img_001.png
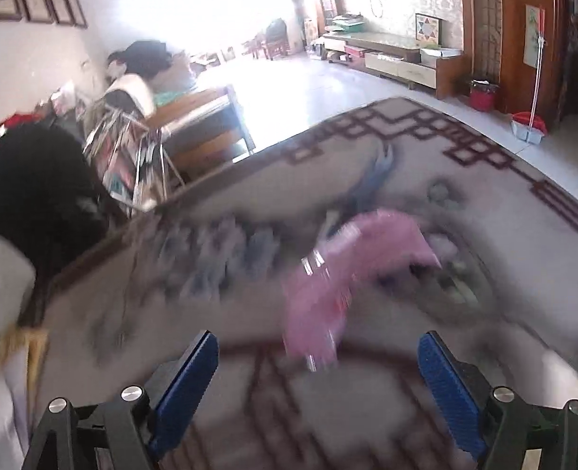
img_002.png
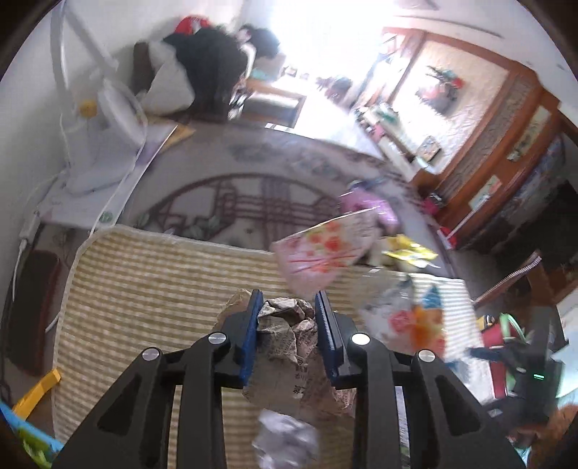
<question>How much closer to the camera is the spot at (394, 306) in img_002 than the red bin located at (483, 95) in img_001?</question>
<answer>139.3 cm</answer>
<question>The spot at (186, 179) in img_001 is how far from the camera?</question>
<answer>Approximately 170.6 cm</answer>
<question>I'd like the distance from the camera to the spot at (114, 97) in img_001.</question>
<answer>Approximately 126.7 cm</answer>
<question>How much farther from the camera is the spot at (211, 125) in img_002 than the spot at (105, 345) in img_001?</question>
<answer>22.0 cm</answer>
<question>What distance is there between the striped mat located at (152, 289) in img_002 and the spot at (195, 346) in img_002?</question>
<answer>Approximately 18.5 cm</answer>
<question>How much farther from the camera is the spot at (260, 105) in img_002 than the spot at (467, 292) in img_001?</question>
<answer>143.6 cm</answer>
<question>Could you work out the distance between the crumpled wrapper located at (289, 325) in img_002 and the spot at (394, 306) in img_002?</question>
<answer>Approximately 16.7 cm</answer>
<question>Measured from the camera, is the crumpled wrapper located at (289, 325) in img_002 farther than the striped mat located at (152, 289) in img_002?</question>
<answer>No</answer>
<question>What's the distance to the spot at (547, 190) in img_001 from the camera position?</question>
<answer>Approximately 22.3 cm</answer>
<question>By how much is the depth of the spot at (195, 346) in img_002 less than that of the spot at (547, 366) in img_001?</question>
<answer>5.3 cm</answer>
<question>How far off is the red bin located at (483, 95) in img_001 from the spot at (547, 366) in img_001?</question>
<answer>Approximately 224.4 cm</answer>
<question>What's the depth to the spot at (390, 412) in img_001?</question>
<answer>Approximately 14.7 cm</answer>
